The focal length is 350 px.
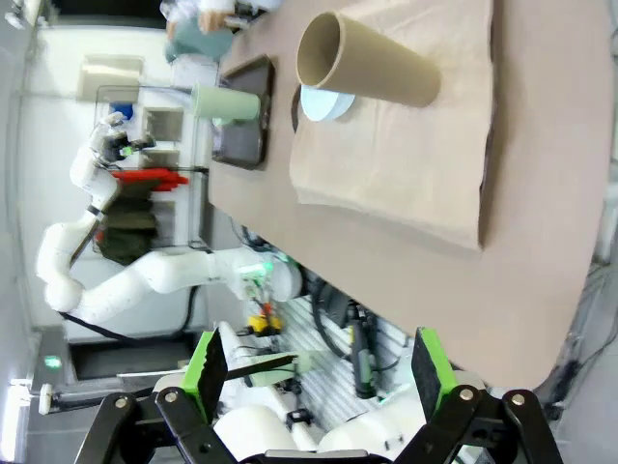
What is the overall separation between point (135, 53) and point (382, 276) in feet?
14.64

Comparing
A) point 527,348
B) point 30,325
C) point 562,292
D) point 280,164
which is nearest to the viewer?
point 562,292

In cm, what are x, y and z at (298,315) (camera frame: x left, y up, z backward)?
(3.3, -21.6, -99.8)

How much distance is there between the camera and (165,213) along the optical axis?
4272 millimetres

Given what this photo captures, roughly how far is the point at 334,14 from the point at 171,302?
15.126ft

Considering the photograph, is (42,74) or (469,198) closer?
(469,198)

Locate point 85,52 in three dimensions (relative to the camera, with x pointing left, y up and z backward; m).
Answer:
(2.749, 2.304, -3.192)

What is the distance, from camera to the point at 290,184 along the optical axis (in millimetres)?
720

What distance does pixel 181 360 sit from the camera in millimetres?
5177

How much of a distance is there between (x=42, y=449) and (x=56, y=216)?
2778 millimetres

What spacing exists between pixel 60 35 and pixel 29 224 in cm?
240.6

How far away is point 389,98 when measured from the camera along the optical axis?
14.08 inches

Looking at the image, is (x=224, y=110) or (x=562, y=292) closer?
(x=562, y=292)

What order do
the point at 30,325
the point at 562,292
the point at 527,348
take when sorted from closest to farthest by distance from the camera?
the point at 562,292 → the point at 527,348 → the point at 30,325

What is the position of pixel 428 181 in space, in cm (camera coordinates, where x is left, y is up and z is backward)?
(-14.2, 7.2, -40.1)

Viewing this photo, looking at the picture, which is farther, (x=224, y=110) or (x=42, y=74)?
(x=42, y=74)

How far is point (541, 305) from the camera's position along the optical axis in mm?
297

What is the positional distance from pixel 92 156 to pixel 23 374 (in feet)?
12.39

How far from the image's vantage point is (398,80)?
1.100ft

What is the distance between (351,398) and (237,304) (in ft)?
9.28

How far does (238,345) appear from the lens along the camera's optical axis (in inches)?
50.38

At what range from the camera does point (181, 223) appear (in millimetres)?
4429

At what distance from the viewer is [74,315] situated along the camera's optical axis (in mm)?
887
